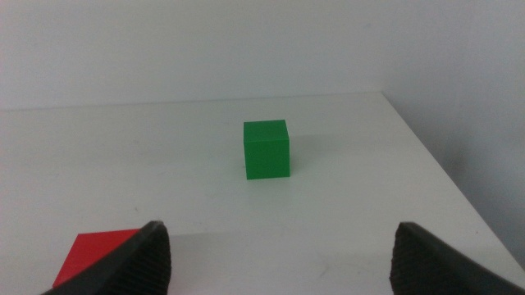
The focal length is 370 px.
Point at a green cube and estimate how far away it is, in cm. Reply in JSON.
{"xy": [267, 139], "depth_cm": 40.3}
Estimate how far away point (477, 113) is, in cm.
59.6
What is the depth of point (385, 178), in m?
0.416
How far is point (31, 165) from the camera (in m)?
0.480
